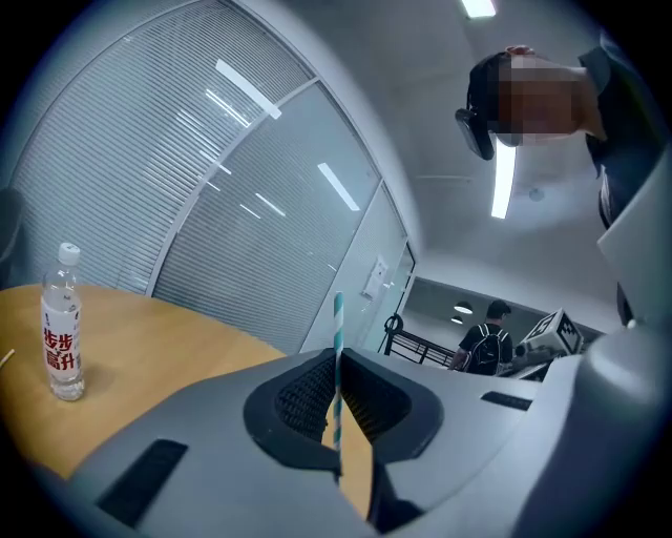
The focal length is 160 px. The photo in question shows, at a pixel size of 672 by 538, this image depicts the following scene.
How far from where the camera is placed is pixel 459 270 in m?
2.45

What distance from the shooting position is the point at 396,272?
7.455ft

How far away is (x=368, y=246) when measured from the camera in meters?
1.57

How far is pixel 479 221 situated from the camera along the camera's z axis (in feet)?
6.96

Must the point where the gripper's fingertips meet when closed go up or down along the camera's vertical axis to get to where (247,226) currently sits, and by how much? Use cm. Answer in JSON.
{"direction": "up", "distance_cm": 28.4}

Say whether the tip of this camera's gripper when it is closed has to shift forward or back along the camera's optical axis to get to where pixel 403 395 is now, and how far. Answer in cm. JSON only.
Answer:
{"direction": "back", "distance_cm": 5.5}

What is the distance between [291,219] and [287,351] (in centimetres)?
97.2

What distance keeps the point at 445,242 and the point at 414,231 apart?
1.01 m

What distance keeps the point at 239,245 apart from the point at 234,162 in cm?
43.2

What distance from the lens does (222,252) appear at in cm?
69.8

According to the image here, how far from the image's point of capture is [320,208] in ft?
3.52

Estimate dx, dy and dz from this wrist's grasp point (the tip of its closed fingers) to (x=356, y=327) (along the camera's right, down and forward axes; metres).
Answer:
(0.230, 0.616, 1.665)

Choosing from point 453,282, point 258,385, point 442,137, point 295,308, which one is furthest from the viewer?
point 453,282

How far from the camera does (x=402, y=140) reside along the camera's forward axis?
165.7 cm

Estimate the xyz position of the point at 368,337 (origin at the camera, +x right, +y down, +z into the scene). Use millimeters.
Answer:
(447, 951, 2094)

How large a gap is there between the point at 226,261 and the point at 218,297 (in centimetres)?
20.2

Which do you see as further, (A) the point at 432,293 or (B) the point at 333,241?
(A) the point at 432,293

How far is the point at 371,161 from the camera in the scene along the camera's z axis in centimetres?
133.6

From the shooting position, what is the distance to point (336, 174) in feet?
3.59

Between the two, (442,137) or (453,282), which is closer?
(442,137)

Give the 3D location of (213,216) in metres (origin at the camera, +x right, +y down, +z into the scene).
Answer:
(-0.588, -0.255, 0.633)

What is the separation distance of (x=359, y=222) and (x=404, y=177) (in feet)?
3.80

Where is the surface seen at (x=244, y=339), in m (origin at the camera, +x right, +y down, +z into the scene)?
(-0.381, 0.291, 0.574)

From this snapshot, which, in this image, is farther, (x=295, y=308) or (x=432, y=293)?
(x=432, y=293)

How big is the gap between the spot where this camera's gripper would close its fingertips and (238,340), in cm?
63.0

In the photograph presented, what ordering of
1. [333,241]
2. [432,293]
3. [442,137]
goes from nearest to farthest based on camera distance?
[333,241] < [442,137] < [432,293]

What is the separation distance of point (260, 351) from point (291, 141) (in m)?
1.14
